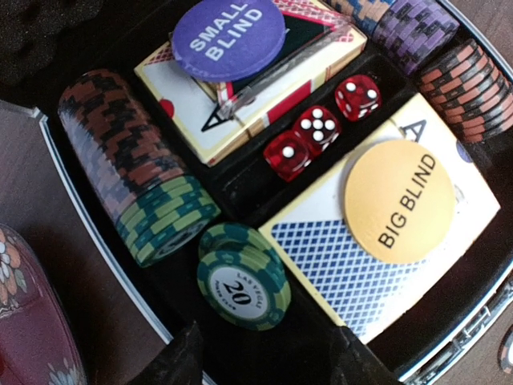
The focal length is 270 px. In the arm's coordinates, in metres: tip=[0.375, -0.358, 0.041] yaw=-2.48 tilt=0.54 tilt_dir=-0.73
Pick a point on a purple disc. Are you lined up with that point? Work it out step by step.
Purple disc: at (225, 40)
Going straight down, the gripper lands at: (269, 332)
Error right in the image ≈ -0.014 m
Error up in the image ≈ 0.114 m
Image right, in the arm's axes = (cos(yaw), sin(yaw)) = (cos(-2.48), sin(-2.48)) = (-0.789, -0.614)
Image up, in the arm's axes = (-sin(yaw), cos(yaw)) = (0.614, -0.789)
Move = error right * image right + error up * image up = -0.014 * (-0.789, -0.614) + 0.114 * (0.614, -0.789) = (0.081, -0.081) m
Target = tip + move = (0.375, -0.358) + (0.081, -0.081) = (0.456, -0.439) m
Length of the move = sqrt(0.081^2 + (-0.081)^2) = 0.115 m
Lined up (within 0.02 m)? 0.115 >= 0.02, so no
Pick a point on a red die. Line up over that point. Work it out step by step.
Red die: at (357, 95)
Going straight down, the gripper lands at: (269, 332)
Error right in the image ≈ 0.038 m
Error up in the image ≈ 0.098 m
Image right, in the arm's axes = (cos(yaw), sin(yaw)) = (cos(-2.48), sin(-2.48)) = (-0.789, -0.614)
Image up, in the arm's axes = (-sin(yaw), cos(yaw)) = (0.614, -0.789)
Move = error right * image right + error up * image up = 0.038 * (-0.789, -0.614) + 0.098 * (0.614, -0.789) = (0.030, -0.101) m
Target = tip + move = (0.375, -0.358) + (0.030, -0.101) = (0.405, -0.459) m
Length of the move = sqrt(0.030^2 + (-0.101)^2) = 0.105 m
Lined up before the move (within 0.02 m)? 0.105 >= 0.02, so no
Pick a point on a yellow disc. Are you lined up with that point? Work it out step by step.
Yellow disc: at (399, 198)
Going straight down, the gripper lands at: (269, 332)
Error right in the image ≈ 0.049 m
Error up in the image ≈ 0.053 m
Image right, in the arm's axes = (cos(yaw), sin(yaw)) = (cos(-2.48), sin(-2.48)) = (-0.789, -0.614)
Image up, in the arm's axes = (-sin(yaw), cos(yaw)) = (0.614, -0.789)
Move = error right * image right + error up * image up = 0.049 * (-0.789, -0.614) + 0.053 * (0.614, -0.789) = (-0.006, -0.072) m
Target = tip + move = (0.375, -0.358) + (-0.006, -0.072) = (0.369, -0.430) m
Length of the move = sqrt((-0.006)^2 + (-0.072)^2) = 0.072 m
Lined up (within 0.02 m)? 0.072 >= 0.02, so no
